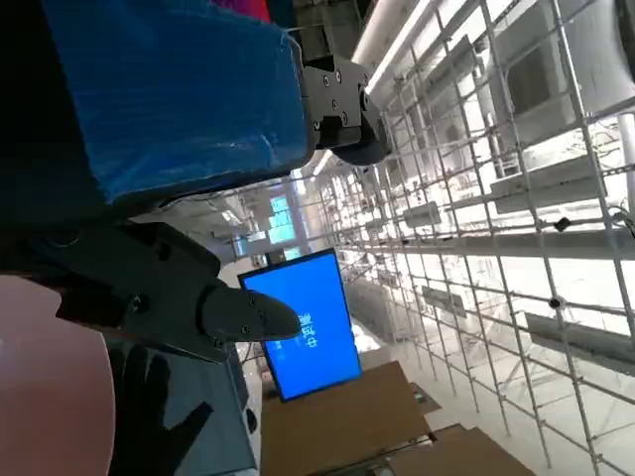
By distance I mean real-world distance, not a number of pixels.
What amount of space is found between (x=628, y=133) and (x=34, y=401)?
10.292 ft

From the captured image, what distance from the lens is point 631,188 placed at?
2449mm

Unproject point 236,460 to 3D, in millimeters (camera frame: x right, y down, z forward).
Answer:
(-227, 629, 1102)

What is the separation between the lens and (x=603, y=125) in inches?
100.50

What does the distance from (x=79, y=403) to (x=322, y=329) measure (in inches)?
51.26

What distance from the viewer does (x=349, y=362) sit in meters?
1.66

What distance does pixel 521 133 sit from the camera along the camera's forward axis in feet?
10.53

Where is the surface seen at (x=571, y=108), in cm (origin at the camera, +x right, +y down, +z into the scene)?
(179.2, -92.9, 271.0)

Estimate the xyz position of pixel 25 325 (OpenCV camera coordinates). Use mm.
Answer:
(-239, 70, 316)

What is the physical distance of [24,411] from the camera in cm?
31.2

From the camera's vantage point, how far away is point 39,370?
1.069 feet

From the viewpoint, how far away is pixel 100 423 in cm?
33.2

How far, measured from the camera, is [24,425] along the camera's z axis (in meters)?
0.31

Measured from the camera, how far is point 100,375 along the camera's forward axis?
1.148 ft
